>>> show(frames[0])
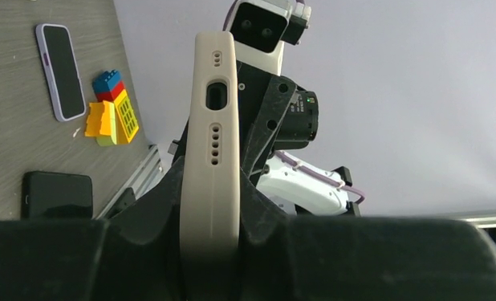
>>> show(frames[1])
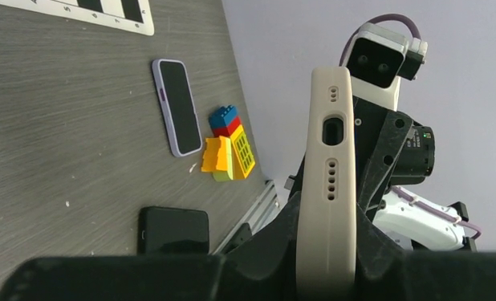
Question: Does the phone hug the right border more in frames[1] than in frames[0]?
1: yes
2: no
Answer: 1

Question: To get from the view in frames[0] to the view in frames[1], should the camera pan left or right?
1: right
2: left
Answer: 2

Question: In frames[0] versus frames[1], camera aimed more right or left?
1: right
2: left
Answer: 1

